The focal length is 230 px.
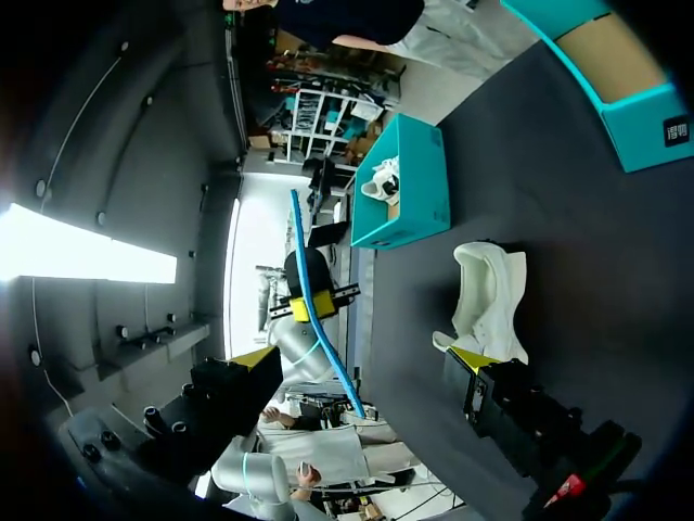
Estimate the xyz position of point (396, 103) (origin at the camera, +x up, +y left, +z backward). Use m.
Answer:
(2.313, -0.453, -2.608)

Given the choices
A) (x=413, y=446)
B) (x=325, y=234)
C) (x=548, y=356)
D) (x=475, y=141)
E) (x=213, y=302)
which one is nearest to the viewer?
(x=548, y=356)

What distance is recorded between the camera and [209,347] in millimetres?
3924

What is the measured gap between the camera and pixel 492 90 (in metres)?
0.328

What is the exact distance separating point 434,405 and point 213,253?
16.415 ft

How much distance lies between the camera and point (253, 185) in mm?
4468

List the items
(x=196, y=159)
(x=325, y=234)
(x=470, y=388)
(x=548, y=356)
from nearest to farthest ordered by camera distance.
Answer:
(x=470, y=388), (x=548, y=356), (x=325, y=234), (x=196, y=159)

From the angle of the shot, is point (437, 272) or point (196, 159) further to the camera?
point (196, 159)

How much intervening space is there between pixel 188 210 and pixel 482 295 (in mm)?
4932

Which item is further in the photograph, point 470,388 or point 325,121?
point 325,121

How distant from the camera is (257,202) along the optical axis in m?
4.475

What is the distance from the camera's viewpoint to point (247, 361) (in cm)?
8.2

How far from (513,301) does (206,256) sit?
5.208 metres

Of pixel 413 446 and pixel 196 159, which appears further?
pixel 196 159

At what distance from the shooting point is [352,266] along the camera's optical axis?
4.469ft

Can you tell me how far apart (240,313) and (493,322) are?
16.273 feet

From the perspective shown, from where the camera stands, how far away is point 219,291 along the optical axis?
13.491 feet

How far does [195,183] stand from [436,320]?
503.6 cm

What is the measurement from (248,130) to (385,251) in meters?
4.680

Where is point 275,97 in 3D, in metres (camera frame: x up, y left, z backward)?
(2.452, 1.276, -2.435)

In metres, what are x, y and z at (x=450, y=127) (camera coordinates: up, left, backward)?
(0.368, -0.227, -0.489)

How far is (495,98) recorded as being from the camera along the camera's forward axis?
0.327 meters

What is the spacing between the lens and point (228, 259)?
4182mm
